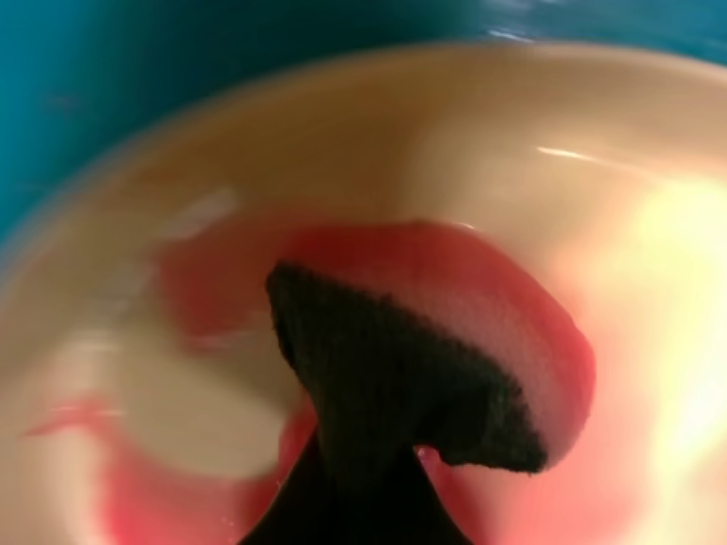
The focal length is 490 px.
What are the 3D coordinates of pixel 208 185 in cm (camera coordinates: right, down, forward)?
(-2.4, -1.4, 7.7)

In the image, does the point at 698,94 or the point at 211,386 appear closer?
the point at 698,94

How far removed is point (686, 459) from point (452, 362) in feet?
0.199

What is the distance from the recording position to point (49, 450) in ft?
0.327

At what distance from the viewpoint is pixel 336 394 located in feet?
0.246

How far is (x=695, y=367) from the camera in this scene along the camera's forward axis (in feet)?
0.301

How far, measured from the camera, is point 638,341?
9.1 cm

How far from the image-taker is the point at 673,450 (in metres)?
0.099

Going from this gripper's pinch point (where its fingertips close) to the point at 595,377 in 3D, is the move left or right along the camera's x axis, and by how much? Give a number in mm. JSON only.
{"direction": "right", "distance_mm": 47}

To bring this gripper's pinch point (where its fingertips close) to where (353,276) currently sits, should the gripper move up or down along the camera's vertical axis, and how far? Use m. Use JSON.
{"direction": "up", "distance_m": 0.033}

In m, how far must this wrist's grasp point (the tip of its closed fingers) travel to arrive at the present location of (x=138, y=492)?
0.049

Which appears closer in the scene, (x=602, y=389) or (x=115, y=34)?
(x=115, y=34)

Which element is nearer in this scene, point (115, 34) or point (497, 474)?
point (115, 34)

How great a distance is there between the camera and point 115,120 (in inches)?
2.97

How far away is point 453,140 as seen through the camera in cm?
7.6

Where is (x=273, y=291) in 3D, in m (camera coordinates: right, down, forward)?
(-0.015, 0.003, 0.081)

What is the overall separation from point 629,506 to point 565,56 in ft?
0.302

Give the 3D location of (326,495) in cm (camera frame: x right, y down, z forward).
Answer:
(-0.5, 3.0, 6.6)

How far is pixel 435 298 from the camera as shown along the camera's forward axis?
0.079 meters

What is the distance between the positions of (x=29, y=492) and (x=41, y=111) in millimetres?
80

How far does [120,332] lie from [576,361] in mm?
84

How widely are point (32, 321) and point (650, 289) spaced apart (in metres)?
0.112

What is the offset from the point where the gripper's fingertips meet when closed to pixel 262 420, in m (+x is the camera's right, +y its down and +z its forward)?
(-0.017, -0.005, 0.002)

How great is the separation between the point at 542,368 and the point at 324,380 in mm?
41

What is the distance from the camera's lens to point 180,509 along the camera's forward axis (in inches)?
4.18
